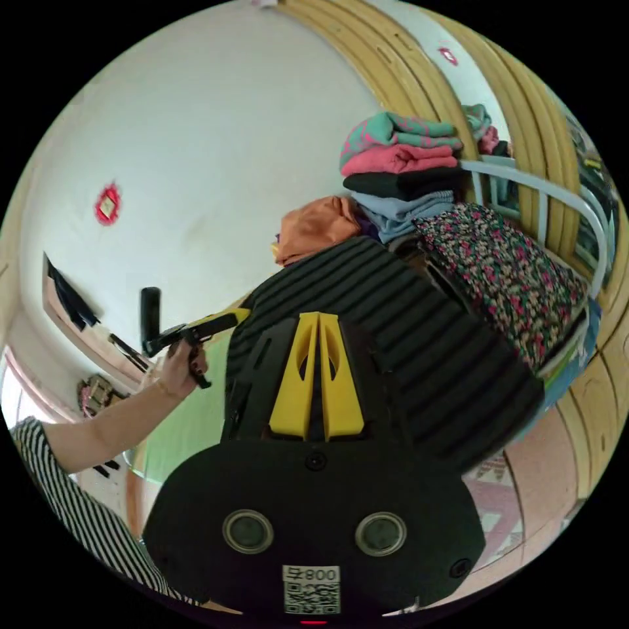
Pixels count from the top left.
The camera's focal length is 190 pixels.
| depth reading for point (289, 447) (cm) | 5.0 |
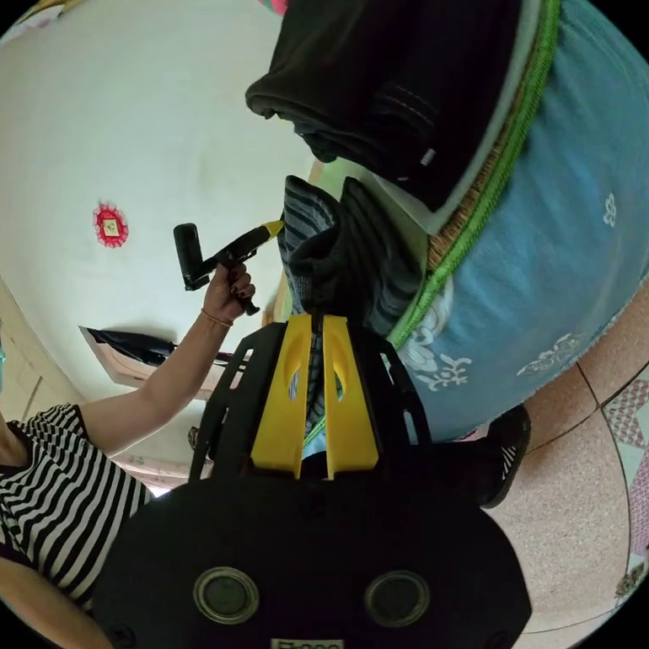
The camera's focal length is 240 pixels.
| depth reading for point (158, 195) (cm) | 107.5 |
